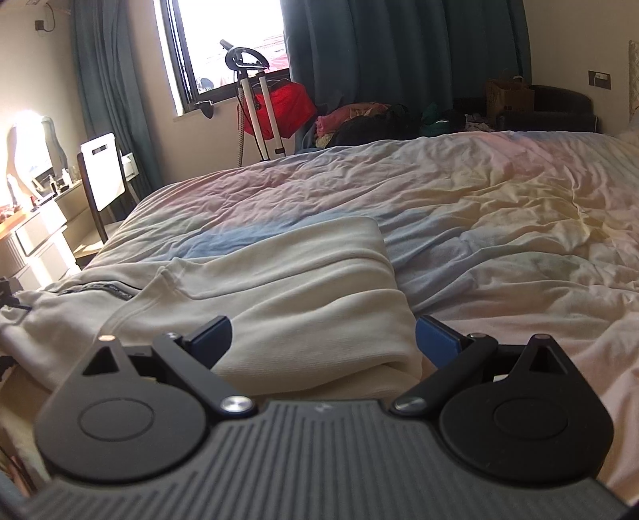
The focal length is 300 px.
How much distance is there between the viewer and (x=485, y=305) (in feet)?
0.857

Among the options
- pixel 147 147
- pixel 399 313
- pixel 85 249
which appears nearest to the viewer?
pixel 399 313

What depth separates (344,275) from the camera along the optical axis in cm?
24.9

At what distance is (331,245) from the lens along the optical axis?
1.001ft

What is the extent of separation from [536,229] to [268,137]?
133.7 centimetres

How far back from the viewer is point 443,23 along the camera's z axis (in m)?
1.289

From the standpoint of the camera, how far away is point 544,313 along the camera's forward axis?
23.3 centimetres

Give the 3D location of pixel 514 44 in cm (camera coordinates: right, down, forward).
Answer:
(126.6, -136.5, 133.0)

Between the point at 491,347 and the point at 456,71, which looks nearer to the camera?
the point at 491,347

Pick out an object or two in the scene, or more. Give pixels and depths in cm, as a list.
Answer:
- red bag [288,106]: 134.2 cm
- pastel duvet [479,208]: 44.0 cm
- chair [102,172]: 117.6 cm

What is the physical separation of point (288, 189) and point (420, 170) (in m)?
0.280

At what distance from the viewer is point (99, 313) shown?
11.31 inches

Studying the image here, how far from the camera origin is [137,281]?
0.373 meters

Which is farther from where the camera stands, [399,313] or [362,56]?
[362,56]

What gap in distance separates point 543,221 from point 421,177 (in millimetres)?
261

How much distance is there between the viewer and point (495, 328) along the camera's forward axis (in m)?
0.236

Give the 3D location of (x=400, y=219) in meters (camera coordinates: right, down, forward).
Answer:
(0.111, -0.042, 0.426)

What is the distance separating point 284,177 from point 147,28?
5.927 ft
